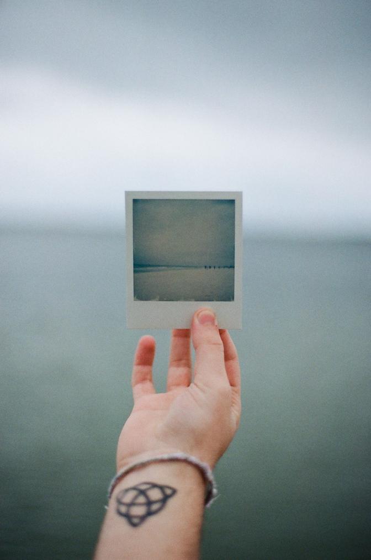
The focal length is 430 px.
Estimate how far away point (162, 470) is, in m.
0.261
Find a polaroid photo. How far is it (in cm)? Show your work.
Location: (183, 258)
Edges: (174, 327), (191, 192)
Apparent size = √((191 - 174)² + (327 - 192)²) = 136 px
Real size ≈ 10.5 cm
Depth = focal length × real size / apparent size = 430 × 10.5 / 136 = 33.2 cm
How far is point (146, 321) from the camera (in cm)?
33.6
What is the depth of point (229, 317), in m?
0.333
